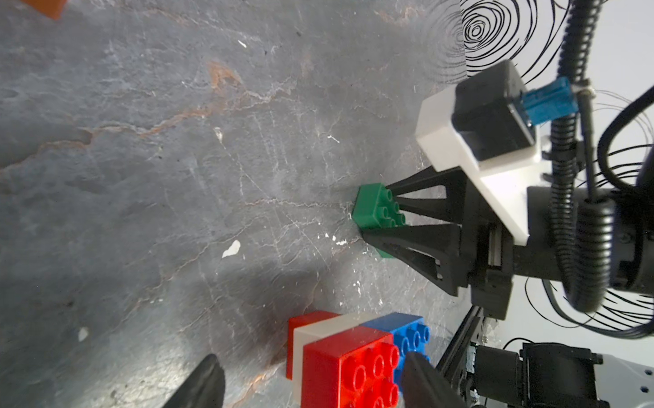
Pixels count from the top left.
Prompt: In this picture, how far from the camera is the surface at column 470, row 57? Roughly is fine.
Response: 69cm

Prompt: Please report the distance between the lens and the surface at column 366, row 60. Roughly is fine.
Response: 28cm

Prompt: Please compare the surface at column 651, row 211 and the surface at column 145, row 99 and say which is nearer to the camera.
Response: the surface at column 145, row 99

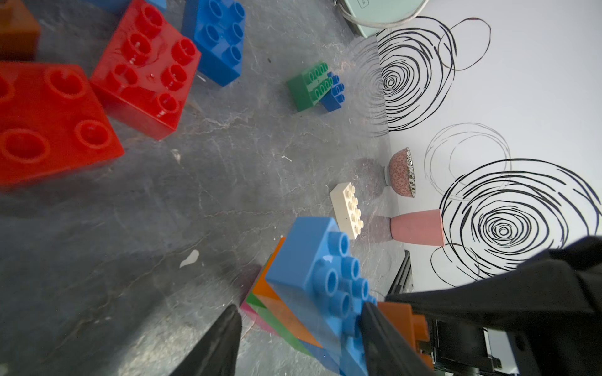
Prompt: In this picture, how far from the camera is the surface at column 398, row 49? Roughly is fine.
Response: 67cm

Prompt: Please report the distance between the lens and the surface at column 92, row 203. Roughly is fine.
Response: 9cm

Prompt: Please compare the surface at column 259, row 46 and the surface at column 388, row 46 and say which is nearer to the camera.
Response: the surface at column 259, row 46

